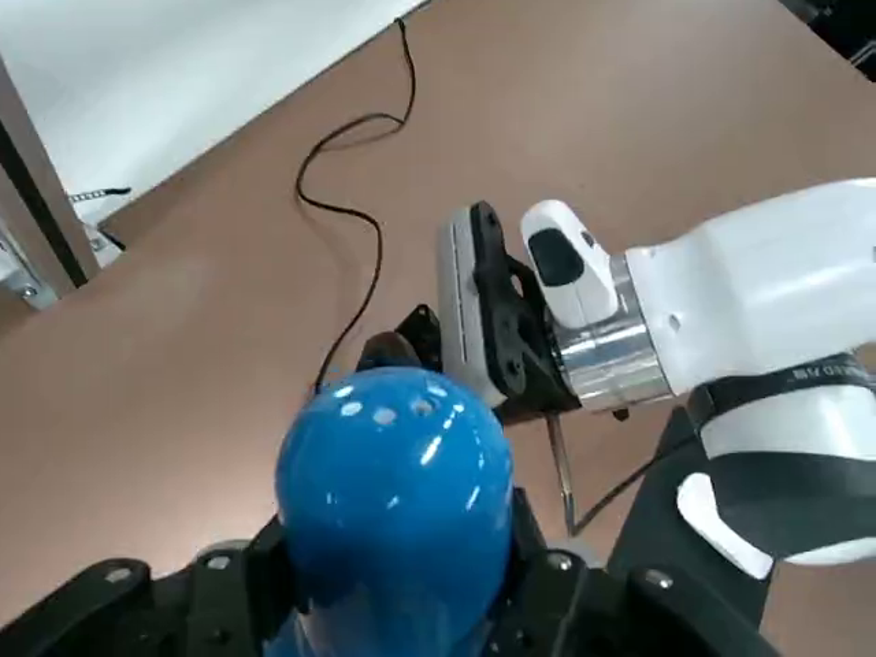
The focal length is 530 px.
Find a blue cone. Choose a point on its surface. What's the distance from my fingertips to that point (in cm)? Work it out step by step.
Where the fingertips would meet: pixel (412, 508), depth ~ 15.6 cm
Blue cone: pixel (396, 482), depth ~ 10.6 cm
Forward = object depth - fingertip depth = 10.6 - 15.6 = -5.0 cm
Right of the fingertips ~ -0.1 cm
Down from the fingertips ~ -2.1 cm
Straight-line distance = sqrt(forward**2 + right**2 + down**2) = sqrt((-5.0)**2 + (-0.1)**2 + (-2.1)**2) = 5.4 cm
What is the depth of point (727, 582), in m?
0.498
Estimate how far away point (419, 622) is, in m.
0.115
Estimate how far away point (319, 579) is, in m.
0.115
